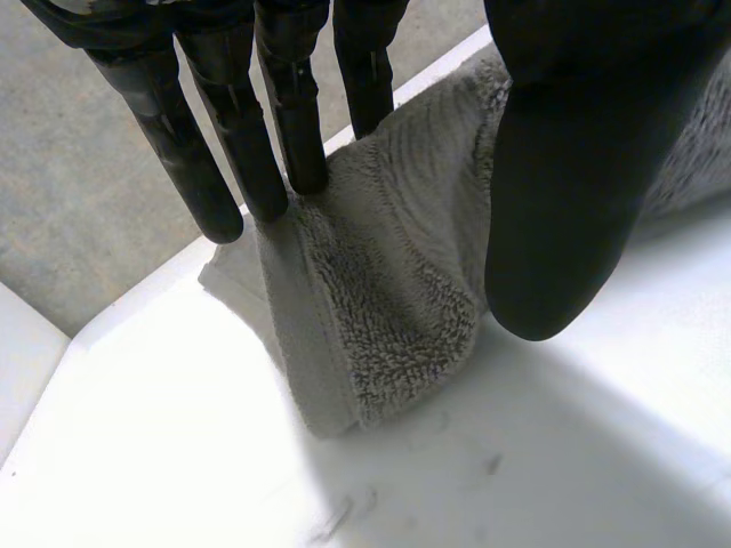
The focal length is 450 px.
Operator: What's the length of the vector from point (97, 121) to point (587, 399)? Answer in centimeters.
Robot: About 64.4 centimeters.
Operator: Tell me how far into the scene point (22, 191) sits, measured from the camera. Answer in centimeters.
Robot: About 56.3 centimeters.
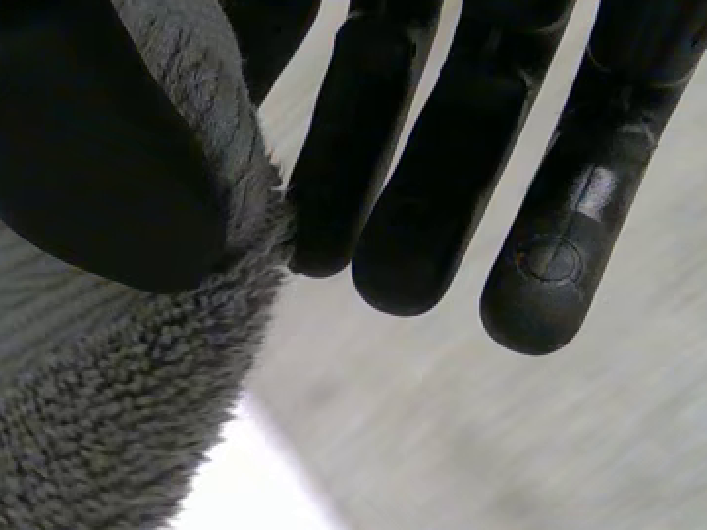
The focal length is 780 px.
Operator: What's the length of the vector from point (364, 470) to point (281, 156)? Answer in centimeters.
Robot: About 31.4 centimeters.
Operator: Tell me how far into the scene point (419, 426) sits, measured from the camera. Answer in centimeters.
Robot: About 71.3 centimeters.
